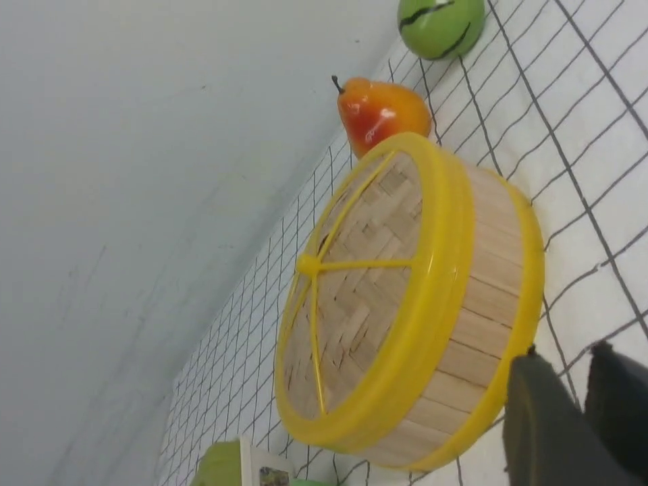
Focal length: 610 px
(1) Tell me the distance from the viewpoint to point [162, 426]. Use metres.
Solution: Point [162, 426] is at a depth of 1.038 m.
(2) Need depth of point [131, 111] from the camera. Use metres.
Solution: The estimated depth of point [131, 111] from the camera is 0.775 m.
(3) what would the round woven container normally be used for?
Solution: steaming food like dumplings
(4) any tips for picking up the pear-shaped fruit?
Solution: grip it gently around its body rather than pulling on the stem.
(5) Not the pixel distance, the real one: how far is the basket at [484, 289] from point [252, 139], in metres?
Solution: Between the basket at [484, 289] and point [252, 139], the distance is 0.537 m.
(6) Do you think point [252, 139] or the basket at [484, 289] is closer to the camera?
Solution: In the comparison between point [252, 139] and the basket at [484, 289], the closer to the camera is the basket at [484, 289].
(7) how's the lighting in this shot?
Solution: it's soft and fairly even, with a slightly dull look overall.
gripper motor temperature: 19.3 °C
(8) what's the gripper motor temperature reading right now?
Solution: the gripper motor is reading 19.3 °c.
